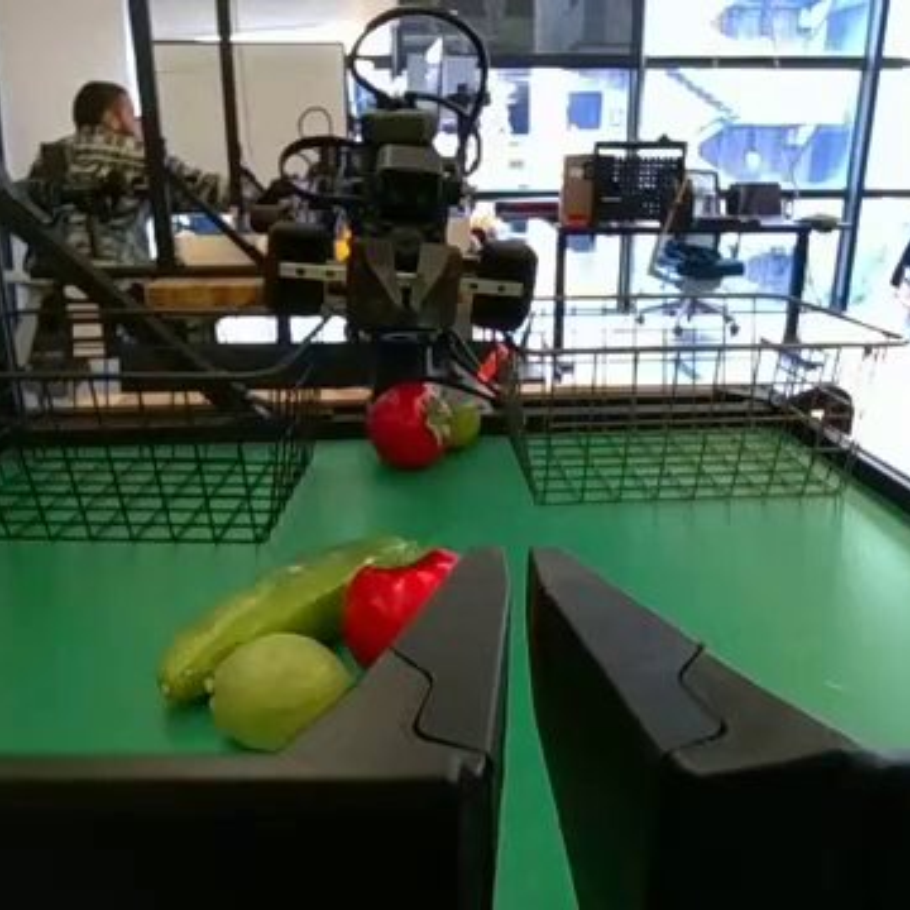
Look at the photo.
After the wrist spins the camera 360 degrees about its viewing axis, where does the green fruit located at x=281, y=681 appear, right or left?
=> Left.
Shifting the gripper to the camera's left: is that moving closer to the green fruit located at x=281, y=681?
=> Yes.
